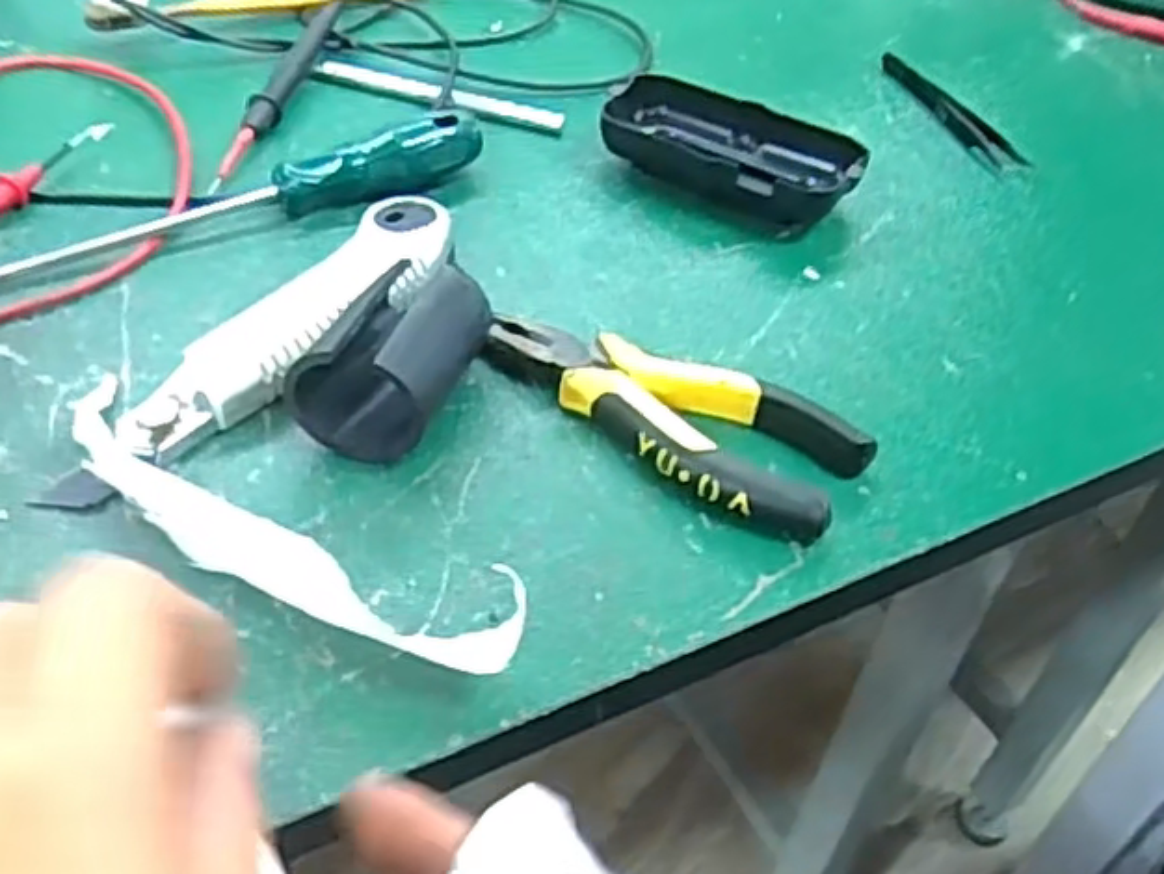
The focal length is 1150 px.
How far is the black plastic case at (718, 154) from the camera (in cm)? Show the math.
Edges: (605, 103), (852, 191)
Actual size across the line of sight ≈ 11.2 cm
Size in pixels = √((852 − 605)² + (191 − 103)²) = 262 px
Depth = focal length × actual size ÷ size in pixels = 1150 × 11.2 ÷ 262 = 49.2 cm
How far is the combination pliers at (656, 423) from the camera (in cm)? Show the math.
Edges: (487, 336), (831, 508)
Actual size across the line of sight ≈ 12.7 cm
Size in pixels = √((831 − 487)² + (508 − 336)²) = 385 px
Depth = focal length × actual size ÷ size in pixels = 1150 × 12.7 ÷ 385 = 37.9 cm
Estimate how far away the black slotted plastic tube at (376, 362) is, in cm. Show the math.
Edges: (470, 277), (320, 444)
Actual size across the line of sight ≈ 7.1 cm
Size in pixels = √((470 − 320)² + (444 − 277)²) = 224 px
Depth = focal length × actual size ÷ size in pixels = 1150 × 7.1 ÷ 224 = 36.5 cm
